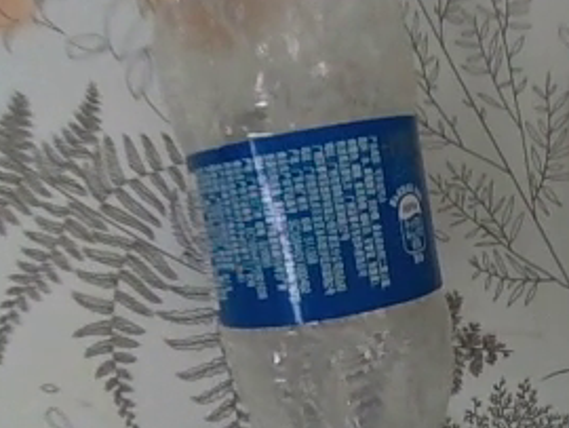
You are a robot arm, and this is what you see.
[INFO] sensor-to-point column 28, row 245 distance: 223 mm.
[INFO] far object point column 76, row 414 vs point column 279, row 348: Point column 76, row 414.
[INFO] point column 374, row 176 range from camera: 182 mm.
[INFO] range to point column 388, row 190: 184 mm.
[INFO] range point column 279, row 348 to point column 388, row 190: 43 mm.
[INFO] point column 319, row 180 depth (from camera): 179 mm.
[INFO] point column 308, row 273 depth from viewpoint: 179 mm.
